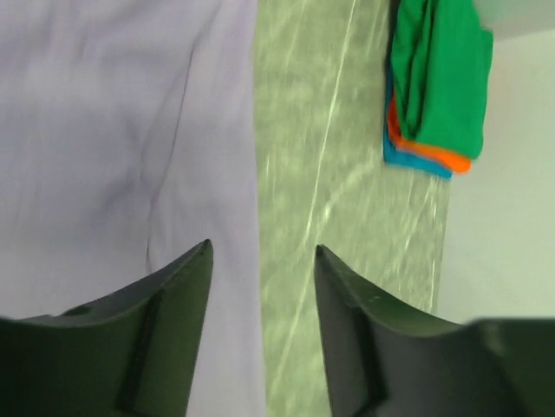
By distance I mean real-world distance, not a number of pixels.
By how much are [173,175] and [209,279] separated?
14.7 cm

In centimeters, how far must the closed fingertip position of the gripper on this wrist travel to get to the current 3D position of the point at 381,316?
8.1

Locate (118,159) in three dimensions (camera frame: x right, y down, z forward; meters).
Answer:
(-0.111, -0.036, 0.237)

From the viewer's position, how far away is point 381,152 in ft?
1.521

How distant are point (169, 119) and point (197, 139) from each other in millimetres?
27

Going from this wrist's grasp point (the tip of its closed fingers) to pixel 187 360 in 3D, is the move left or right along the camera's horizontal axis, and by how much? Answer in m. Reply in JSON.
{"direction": "left", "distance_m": 0.023}

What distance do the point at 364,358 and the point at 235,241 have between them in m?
0.260

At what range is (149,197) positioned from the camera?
0.255 metres

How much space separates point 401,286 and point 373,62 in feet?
1.153

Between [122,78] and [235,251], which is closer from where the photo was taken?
[122,78]

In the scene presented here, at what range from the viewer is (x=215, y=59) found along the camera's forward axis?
0.277 meters

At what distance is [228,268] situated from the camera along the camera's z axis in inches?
12.40

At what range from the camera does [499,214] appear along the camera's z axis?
60.4 cm

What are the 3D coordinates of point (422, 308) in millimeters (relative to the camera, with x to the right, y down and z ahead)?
(277, 185, 638)

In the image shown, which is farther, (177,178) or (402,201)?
(402,201)

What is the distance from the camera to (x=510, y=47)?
58.1 cm

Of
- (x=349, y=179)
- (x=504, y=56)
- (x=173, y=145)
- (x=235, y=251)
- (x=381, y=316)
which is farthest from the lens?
(x=504, y=56)

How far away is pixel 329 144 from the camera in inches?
15.26

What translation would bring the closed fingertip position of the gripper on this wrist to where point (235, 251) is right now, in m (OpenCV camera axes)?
(-0.032, 0.020, 0.169)

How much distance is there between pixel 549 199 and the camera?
0.553 metres

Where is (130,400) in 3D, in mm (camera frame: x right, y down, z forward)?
(-31, 40, 72)

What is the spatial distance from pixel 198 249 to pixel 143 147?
148 mm

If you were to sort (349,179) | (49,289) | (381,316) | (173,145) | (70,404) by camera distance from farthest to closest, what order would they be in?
(349,179), (173,145), (49,289), (381,316), (70,404)

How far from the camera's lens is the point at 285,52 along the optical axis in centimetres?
32.6

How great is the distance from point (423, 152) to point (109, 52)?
15.55 inches

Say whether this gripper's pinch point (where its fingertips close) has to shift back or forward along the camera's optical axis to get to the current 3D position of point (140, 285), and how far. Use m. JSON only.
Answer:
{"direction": "back", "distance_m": 0.054}

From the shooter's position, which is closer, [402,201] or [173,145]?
[173,145]
